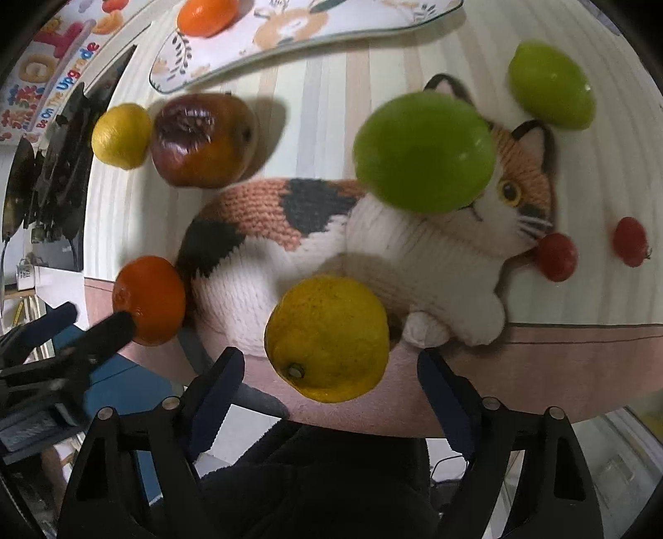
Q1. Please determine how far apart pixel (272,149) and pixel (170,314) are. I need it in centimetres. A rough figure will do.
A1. roughly 13 cm

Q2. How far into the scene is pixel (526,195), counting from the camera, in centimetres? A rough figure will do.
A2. 11 cm from the camera.

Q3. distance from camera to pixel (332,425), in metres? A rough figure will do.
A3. Its depth is about 0.15 m.

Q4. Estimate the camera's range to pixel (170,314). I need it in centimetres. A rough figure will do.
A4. 15 cm or so.

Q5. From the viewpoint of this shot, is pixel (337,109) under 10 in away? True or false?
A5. True

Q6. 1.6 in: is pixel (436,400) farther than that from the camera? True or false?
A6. True

